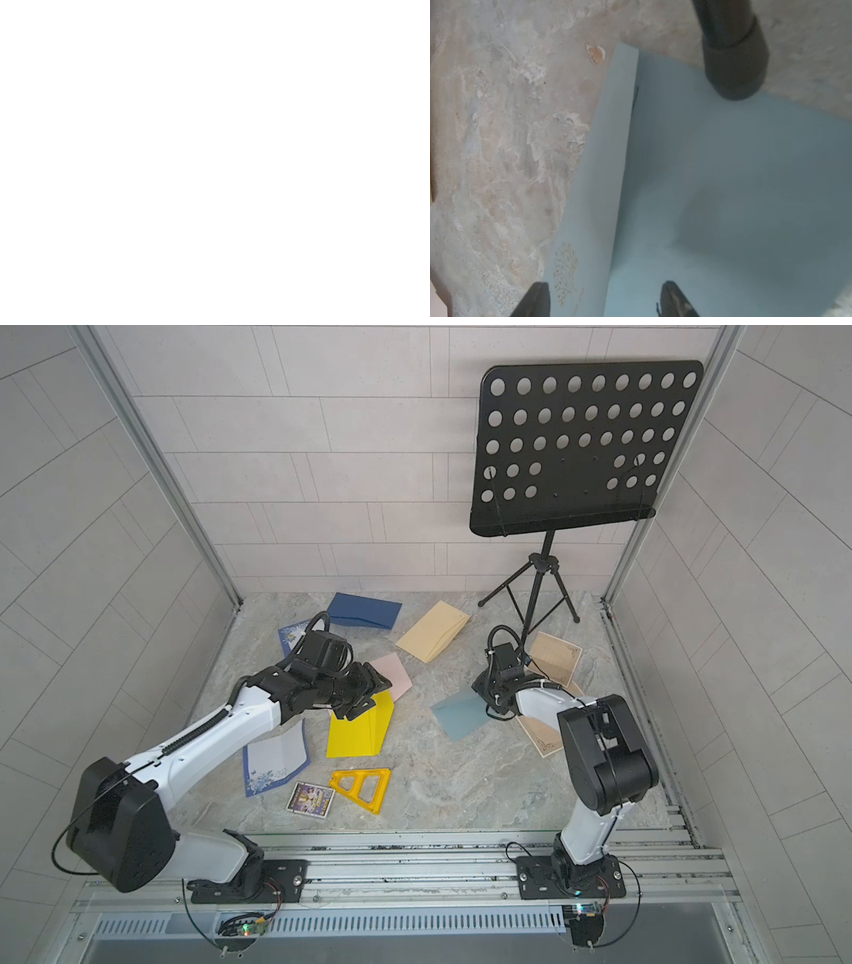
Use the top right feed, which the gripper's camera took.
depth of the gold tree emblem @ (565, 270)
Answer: Roughly 0.141 m.
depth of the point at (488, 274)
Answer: Roughly 0.177 m.
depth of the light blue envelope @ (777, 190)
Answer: Roughly 0.101 m.
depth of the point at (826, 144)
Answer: Roughly 0.094 m.
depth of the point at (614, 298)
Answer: Roughly 0.134 m.
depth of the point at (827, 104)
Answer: Roughly 0.093 m.
